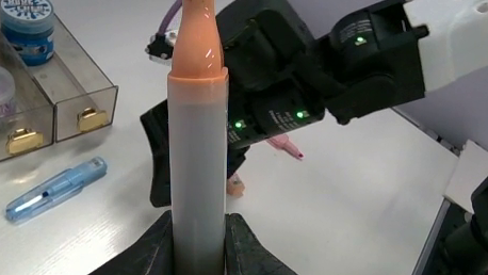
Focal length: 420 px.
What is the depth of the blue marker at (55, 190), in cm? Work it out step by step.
Actual size ≈ 11.8 cm
Edge pixels: (6, 218), (105, 163)
Size in the image = sqrt((105 - 6)^2 + (218 - 163)^2) = 113 px
Depth = focal length * actual size / size in the image = 420 * 11.8 / 113 = 43.9 cm
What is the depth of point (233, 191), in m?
0.522
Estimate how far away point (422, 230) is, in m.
0.594
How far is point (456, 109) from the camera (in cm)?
75.7
